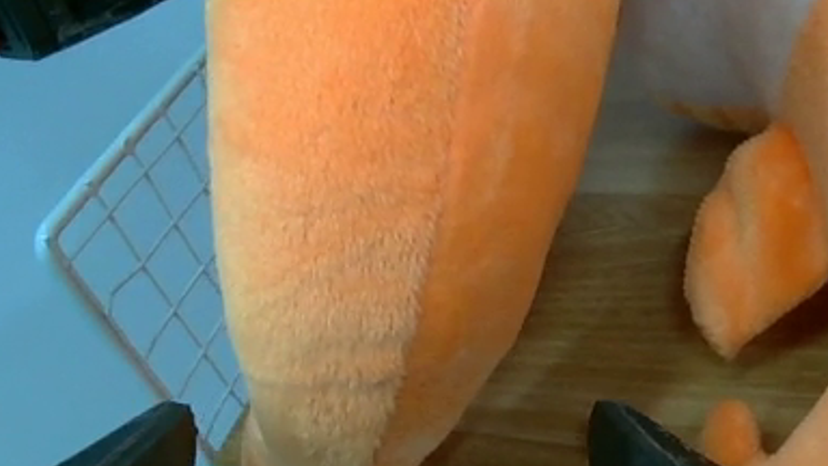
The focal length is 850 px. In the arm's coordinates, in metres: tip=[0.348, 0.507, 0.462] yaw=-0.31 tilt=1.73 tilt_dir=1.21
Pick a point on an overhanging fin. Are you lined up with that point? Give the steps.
Overhanging fin: pixel (348, 210)
Going straight down, the gripper lands at: (390, 417)
Gap right in the picture ≈ 0.009 m, after correcting for the viewing angle (in raw pixels, the point is left of the landing spot)
Gap up in the picture ≈ -0.010 m, after correcting for the viewing angle (in raw pixels, the point is above the landing spot)
Picture right, in the arm's axes = (cos(yaw), sin(yaw)) = (cos(-0.31), sin(-0.31)) = (0.952, -0.305)
Picture up, in the arm's axes = (-sin(yaw), cos(yaw)) = (0.305, 0.952)
Move = gap right × picture right + gap up × picture up = 0.009 × (0.952, -0.305) + (-0.010) × (0.305, 0.952) = (0.006, -0.012) m
New position = tip + move = (0.348, 0.507) + (0.006, -0.012) = (0.354, 0.495) m
Length of the move = √(0.006² + (-0.012)²) = 0.013 m
Lined up (within 0.02 m)? 0.013 < 0.02, so yes
